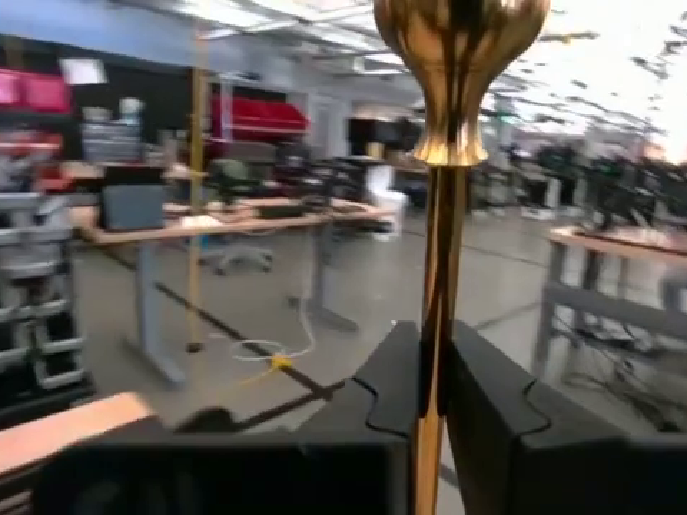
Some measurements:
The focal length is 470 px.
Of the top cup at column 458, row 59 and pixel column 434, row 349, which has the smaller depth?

top cup at column 458, row 59

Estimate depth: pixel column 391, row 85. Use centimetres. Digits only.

552.8

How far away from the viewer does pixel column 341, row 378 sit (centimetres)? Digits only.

237.4

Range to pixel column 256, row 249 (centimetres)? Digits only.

430.3

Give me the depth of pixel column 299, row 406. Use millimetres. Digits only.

2115

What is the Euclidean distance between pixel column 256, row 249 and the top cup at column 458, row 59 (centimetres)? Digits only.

430.8

